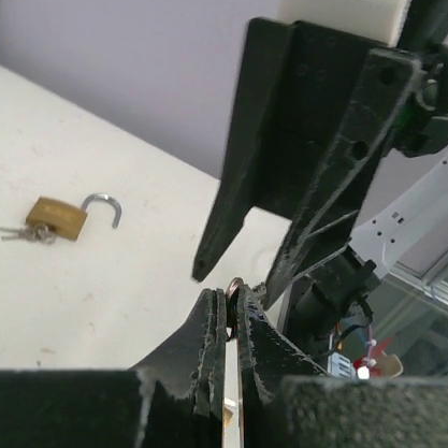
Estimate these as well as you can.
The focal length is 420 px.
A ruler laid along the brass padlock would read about 2.6 inches.
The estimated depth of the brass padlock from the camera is 21.8 inches.
